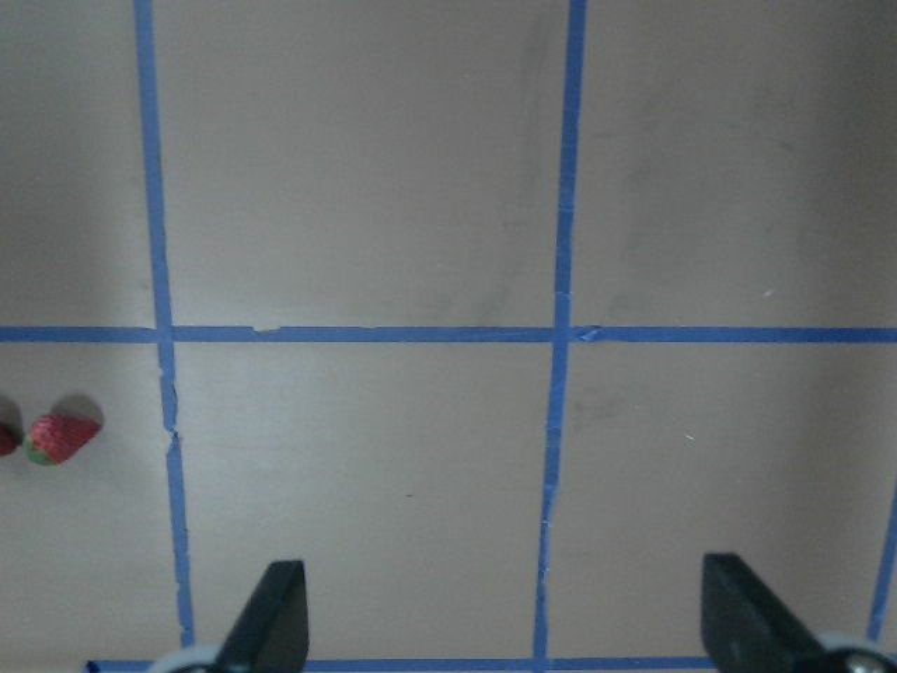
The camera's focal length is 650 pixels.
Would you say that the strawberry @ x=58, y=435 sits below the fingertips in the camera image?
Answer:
no
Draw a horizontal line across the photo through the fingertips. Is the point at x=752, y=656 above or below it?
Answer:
below
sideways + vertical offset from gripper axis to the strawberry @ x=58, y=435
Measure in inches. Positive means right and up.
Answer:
-9.7, -0.9
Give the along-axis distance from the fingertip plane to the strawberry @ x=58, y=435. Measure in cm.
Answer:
22.0
